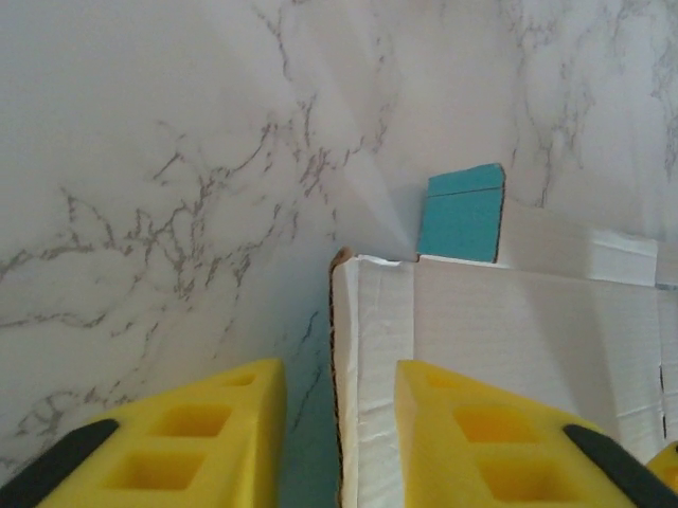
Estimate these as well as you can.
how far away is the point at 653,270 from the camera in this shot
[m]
0.242
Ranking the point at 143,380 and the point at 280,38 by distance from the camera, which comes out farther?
point at 280,38
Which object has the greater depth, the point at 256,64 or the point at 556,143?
point at 556,143
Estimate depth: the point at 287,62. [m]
0.109
